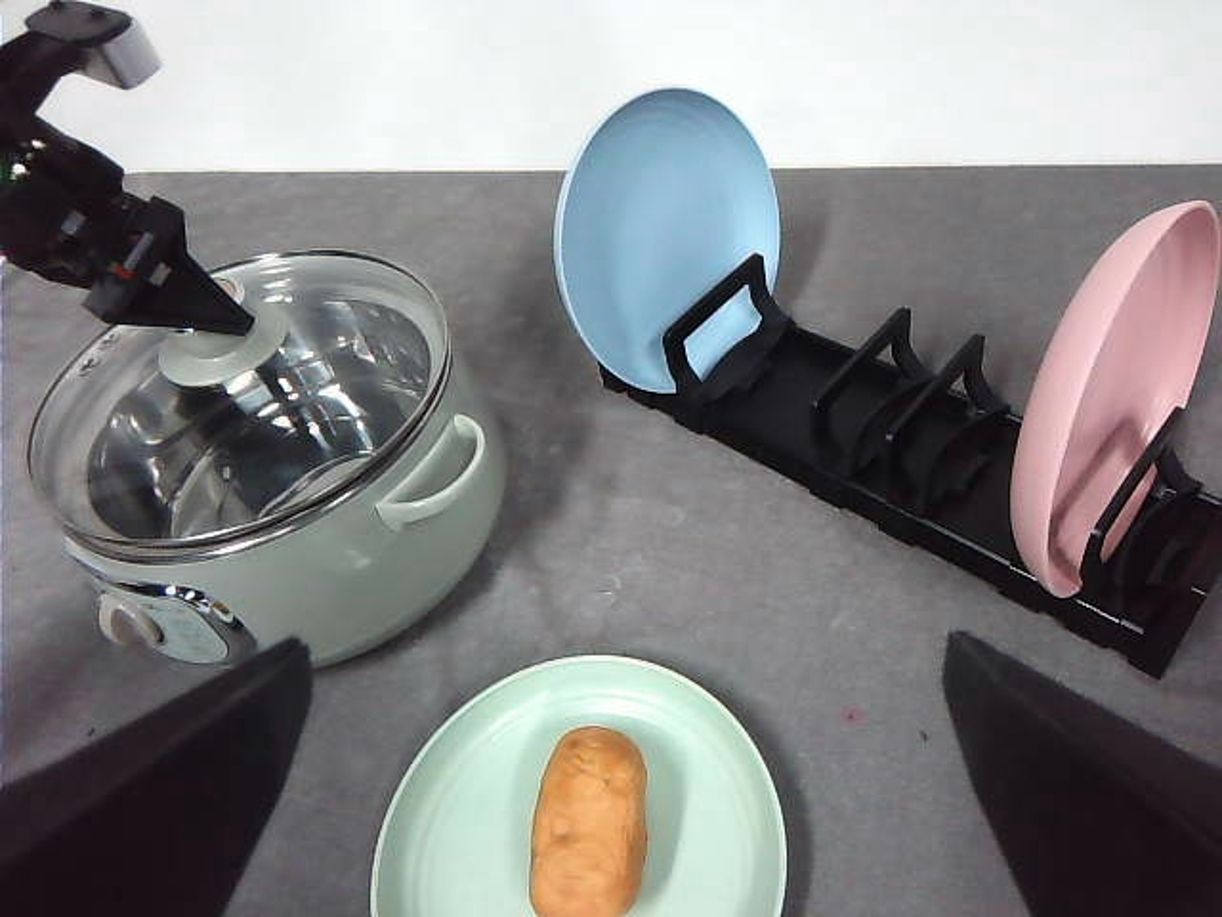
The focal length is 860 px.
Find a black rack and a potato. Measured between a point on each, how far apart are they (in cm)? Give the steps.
Black rack: pixel (900, 447), depth: about 50.1 cm
Potato: pixel (587, 818), depth: about 39.2 cm
Gap in the image plane: about 24.4 cm
Depth gap = 50.1 - 39.2 = 10.9 cm
Total distance = sqrt(gap in the image plane^2 + depth gap^2) = sqrt(24.4^2 + 10.9^2) = 26.7 cm
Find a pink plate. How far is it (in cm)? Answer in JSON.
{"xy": [1127, 390], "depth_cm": 49.0}
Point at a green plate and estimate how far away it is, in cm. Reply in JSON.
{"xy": [461, 822], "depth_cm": 44.7}
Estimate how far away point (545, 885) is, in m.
0.382
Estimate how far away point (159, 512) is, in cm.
52.4
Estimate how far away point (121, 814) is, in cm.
7.3
